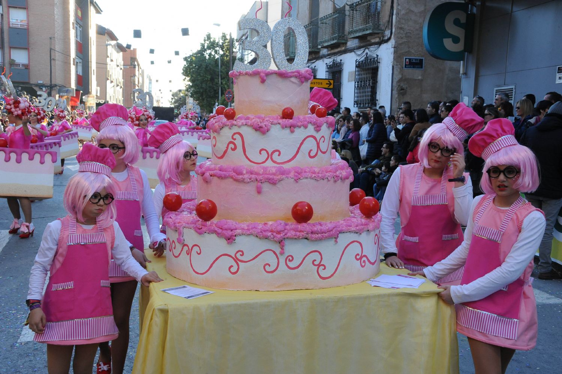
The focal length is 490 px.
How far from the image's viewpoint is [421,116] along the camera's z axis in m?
9.69

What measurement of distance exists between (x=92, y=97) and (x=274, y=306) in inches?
2353

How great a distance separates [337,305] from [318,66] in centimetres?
2105

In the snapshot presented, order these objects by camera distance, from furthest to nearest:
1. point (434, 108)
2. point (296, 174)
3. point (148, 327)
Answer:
1. point (434, 108)
2. point (296, 174)
3. point (148, 327)

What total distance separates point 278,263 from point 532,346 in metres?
1.48

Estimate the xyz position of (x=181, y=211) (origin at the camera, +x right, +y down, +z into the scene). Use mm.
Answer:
(-730, 178, 3631)

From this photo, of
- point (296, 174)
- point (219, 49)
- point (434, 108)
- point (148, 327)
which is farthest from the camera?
point (219, 49)

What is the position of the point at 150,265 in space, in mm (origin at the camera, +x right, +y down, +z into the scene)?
(-937, 564, 3539)

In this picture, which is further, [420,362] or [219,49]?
[219,49]

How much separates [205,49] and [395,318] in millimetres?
46677

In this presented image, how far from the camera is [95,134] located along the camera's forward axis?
21.7 meters

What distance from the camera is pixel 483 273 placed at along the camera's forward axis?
111 inches

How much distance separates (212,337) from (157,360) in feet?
1.03

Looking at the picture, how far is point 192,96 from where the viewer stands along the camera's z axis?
47.8 meters

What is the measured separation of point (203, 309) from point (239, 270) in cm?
36

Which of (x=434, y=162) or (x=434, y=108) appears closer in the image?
(x=434, y=162)

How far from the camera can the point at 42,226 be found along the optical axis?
8820 mm

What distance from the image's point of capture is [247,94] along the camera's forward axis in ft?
11.2

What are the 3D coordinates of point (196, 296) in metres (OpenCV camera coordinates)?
(-0.48, 0.62, 2.80)

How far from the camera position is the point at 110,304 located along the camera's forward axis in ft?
9.89

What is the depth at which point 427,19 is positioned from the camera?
39.1 ft

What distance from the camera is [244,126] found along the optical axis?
10.5 feet

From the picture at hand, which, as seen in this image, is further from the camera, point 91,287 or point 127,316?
point 127,316
